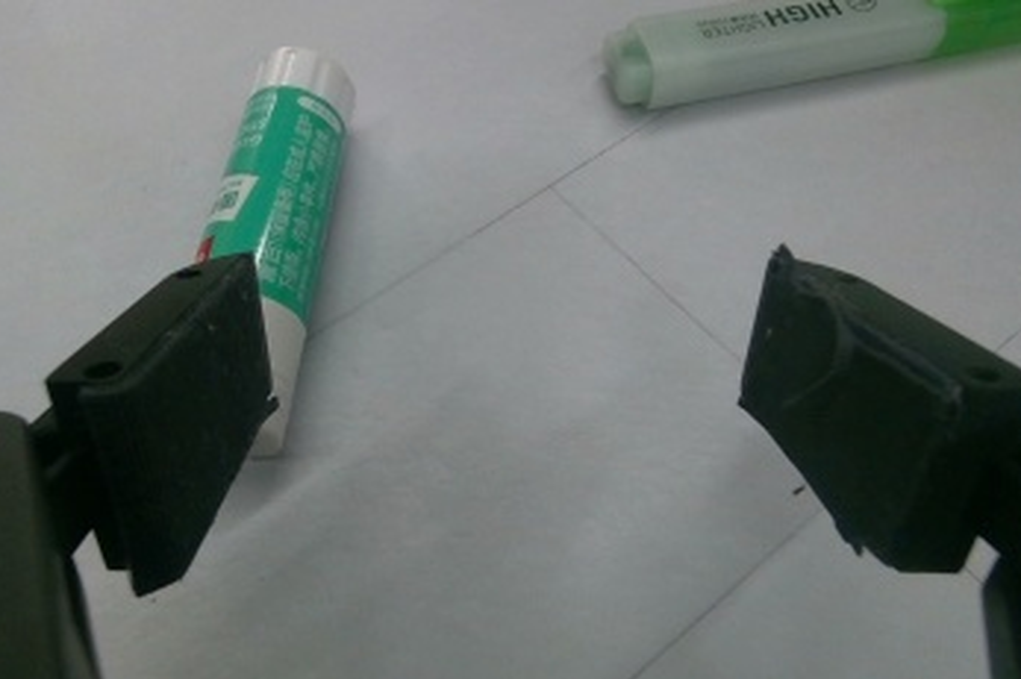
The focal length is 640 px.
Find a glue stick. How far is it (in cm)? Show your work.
Location: (272, 207)
Endpoints: (204, 236), (320, 259)
Span in the image = sqrt((320 - 204)^2 + (259 - 236)^2) = 118 px
Physical span: about 2.3 cm
Distance from the camera = focal length * physical span / span in the image = 640 * 2.3 / 118 = 12.5 cm
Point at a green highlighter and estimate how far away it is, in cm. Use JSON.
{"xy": [692, 54], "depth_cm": 15.7}
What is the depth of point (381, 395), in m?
0.136
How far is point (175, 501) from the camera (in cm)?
7.6
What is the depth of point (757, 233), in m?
0.148
